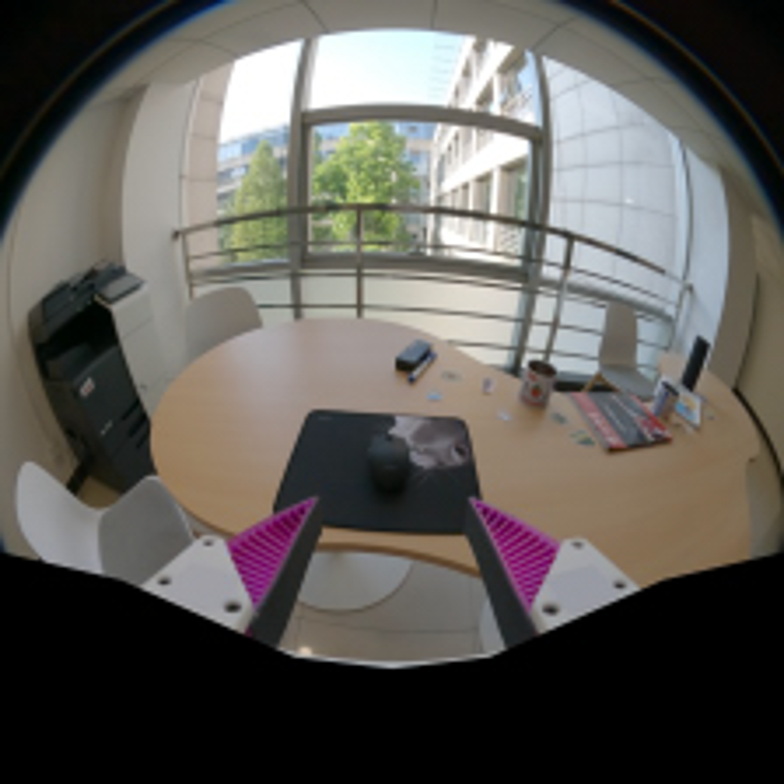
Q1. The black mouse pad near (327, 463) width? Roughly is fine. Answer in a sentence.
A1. Measured across, the black mouse pad near (327, 463) comes to 12 inches.

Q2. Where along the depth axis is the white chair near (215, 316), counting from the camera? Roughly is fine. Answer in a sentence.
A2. In camera coordinates, the white chair near (215, 316) has a depth of 45 inches.

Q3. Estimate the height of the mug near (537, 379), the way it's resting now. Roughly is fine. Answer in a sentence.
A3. The mug near (537, 379) rises 3 inches from the tabletop.

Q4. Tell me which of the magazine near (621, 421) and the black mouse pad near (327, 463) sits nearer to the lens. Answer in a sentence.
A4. Out of the magazine near (621, 421) and the black mouse pad near (327, 463), closest to the camera is the black mouse pad.

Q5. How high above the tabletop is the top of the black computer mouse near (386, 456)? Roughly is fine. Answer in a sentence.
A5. The top of the black computer mouse near (386, 456) is 2 inches above the tabletop.

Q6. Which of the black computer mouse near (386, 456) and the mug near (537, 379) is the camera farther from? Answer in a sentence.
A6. Of the black computer mouse near (386, 456) and the mug near (537, 379), the one with the larger depth is the mug.

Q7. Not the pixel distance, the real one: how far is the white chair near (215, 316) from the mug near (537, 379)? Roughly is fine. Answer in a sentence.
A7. distance from the white chair near (215, 316) to the mug near (537, 379) is roughly 49 inches

